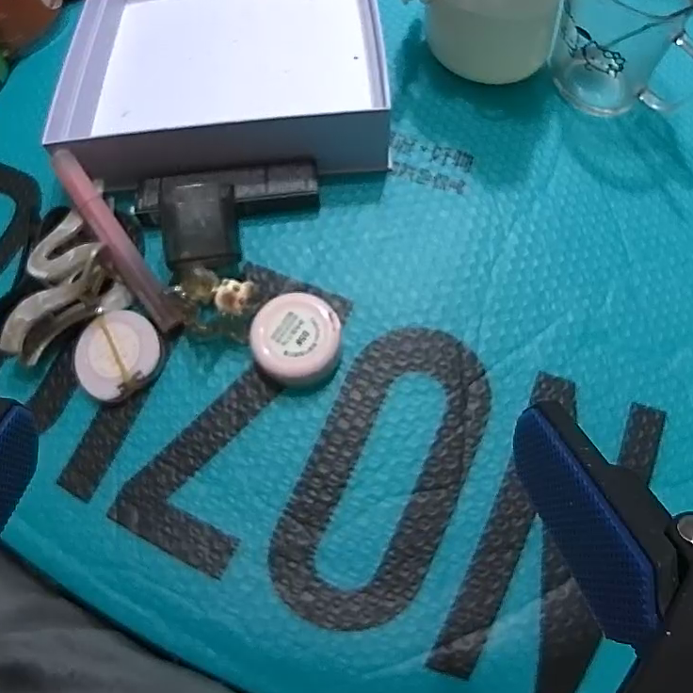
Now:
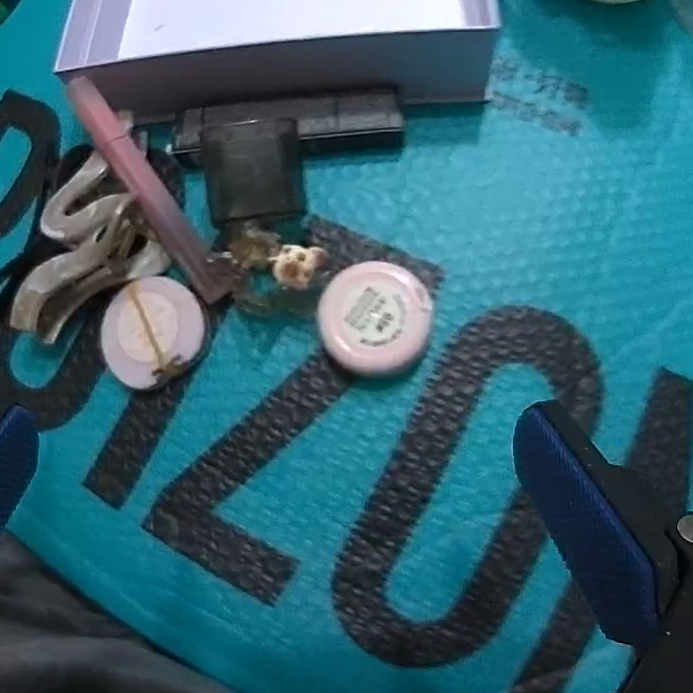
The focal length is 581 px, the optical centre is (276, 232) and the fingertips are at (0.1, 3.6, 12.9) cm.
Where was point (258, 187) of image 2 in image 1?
[204, 236]
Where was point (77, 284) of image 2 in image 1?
[56, 317]
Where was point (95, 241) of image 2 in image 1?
[72, 281]
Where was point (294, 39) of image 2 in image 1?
[233, 121]
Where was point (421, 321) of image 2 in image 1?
[332, 338]
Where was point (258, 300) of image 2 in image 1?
[203, 326]
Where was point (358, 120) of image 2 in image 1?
[283, 186]
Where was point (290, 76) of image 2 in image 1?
[229, 151]
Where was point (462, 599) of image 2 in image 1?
[381, 569]
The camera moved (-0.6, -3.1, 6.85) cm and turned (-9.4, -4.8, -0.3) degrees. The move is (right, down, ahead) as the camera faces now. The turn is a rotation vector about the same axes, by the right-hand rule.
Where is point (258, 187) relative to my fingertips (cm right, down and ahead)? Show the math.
Match in image 1: (204, 236)
Lens distortion: small
Without the rotation = (204, 236) rotated by (9.4, 4.8, 0.3) degrees = (253, 140)
Parallax in y = 140 − 187 = -47 px
Pixels from centre = 140 − 232 = -92 px
Depth = (focal length × move down − pixels from centre × move ahead) ÷ parallax = (581 × (-3.1) − (-92) × 6.85) ÷ (-47) = (-1801.1 − (-630.2)) ÷ (-47) = -1170.9 ÷ (-47) = 24.9 cm
Right of the camera = (x − centre x) × depth ÷ focal length = (258 − 276) × 24.9 ÷ 581 = -0.8 cm
Down from the camera = (y − centre y) × depth ÷ focal length = (187 − 232) × 24.9 ÷ 581 = -1.9 cm
Offset = (right, down, depth) − fingertips = (-0.8, -1.9, 24.9) − (0.1, 3.6, 12.9) = (-0.9, -5.5, 12.0) cm
Between the fingers? no
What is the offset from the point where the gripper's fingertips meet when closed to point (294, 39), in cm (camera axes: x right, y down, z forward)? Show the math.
Match in image 1: (233, 121)
Lens distortion: too large to triangulate
Depth by eye ≈ 25.0 cm
Right of the camera ≈ 0.8 cm
Down from the camera ≈ -8.7 cm
Offset = (right, down, depth) − fingertips = (0.8, -8.7, 25.0) − (0.1, 3.6, 12.9) = (0.7, -12.3, 12.1) cm
Between the fingers? no
